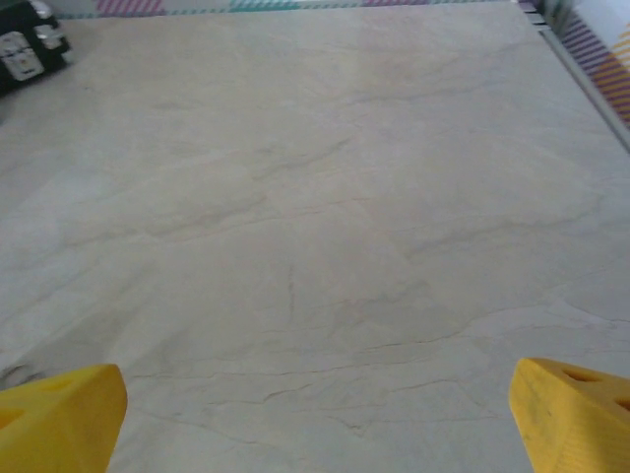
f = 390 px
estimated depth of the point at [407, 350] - 9.3 in
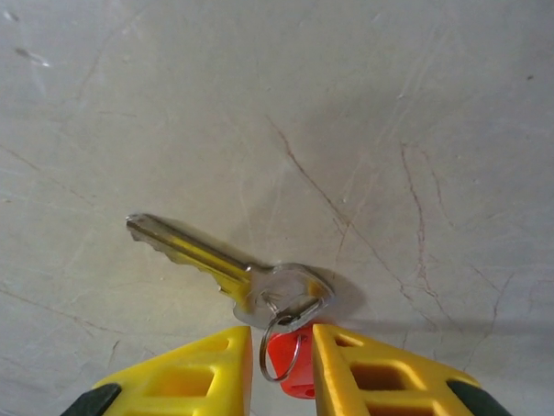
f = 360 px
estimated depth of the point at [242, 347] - 3.1 in
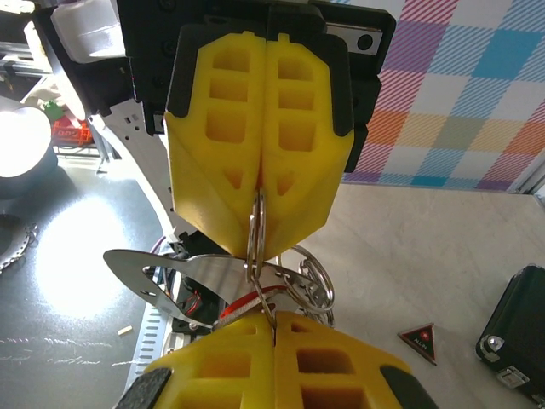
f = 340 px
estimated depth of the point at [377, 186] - 30.8 in
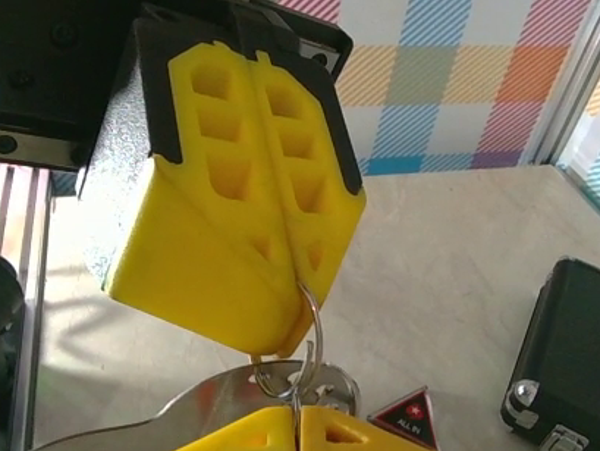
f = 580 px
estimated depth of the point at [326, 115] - 5.3 in
